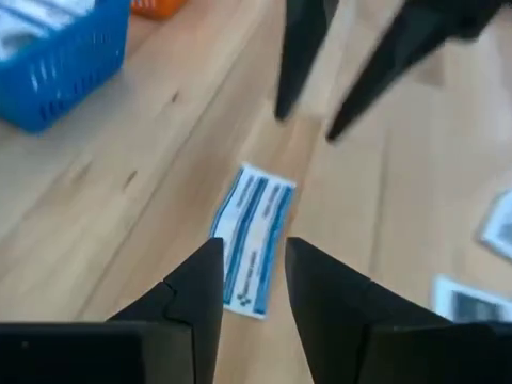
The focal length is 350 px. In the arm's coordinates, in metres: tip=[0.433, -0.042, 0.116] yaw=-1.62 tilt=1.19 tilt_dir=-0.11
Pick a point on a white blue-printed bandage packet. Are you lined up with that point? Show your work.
White blue-printed bandage packet: pixel (252, 212)
Going straight down, the gripper lands at: (227, 346)
Offset right in the image ≈ 0.012 m
Offset up in the image ≈ 0.072 m
Image right, in the arm's axes = (cos(yaw), sin(yaw)) = (cos(-1.62), sin(-1.62)) = (-0.049, -0.999)
Image up, in the arm's axes = (-sin(yaw), cos(yaw)) = (0.999, -0.049)
Move = offset right × image right + offset up × image up = 0.012 × (-0.049, -0.999) + 0.072 × (0.999, -0.049) = (0.071, -0.016) m
Goal = tip + move = (0.433, -0.042) + (0.071, -0.016) = (0.504, -0.058) m
Distance to move = √(0.071² + (-0.016)²) = 0.073 m
Lined up (within 0.02 m)? 0.073 ≥ 0.02, so no
